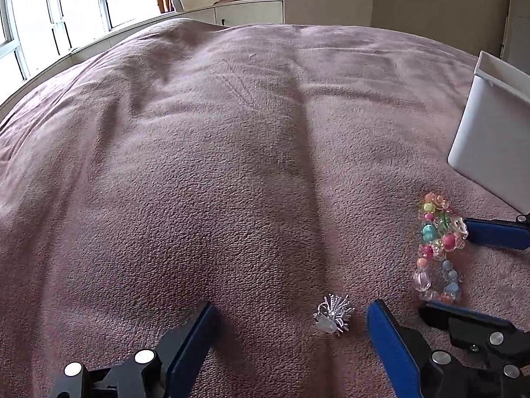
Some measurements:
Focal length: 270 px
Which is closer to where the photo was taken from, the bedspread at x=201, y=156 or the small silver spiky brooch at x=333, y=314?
the small silver spiky brooch
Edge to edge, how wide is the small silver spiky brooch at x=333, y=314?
0.6 in
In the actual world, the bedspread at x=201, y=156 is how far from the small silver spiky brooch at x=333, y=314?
5.1 in
